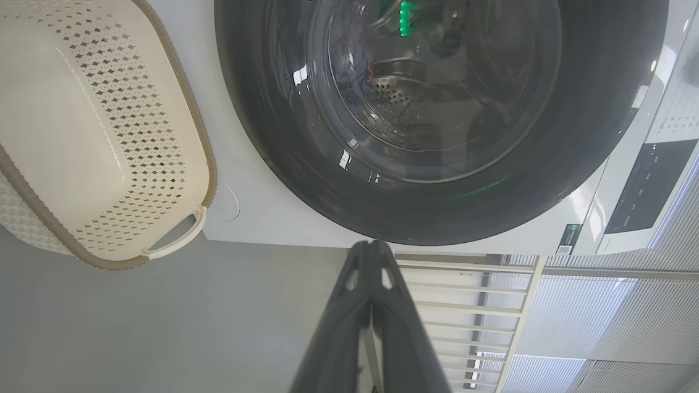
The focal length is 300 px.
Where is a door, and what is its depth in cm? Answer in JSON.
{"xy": [280, 135], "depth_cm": 39.2}
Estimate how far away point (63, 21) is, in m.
0.315
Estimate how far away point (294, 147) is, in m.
0.403
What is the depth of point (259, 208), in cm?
52.0
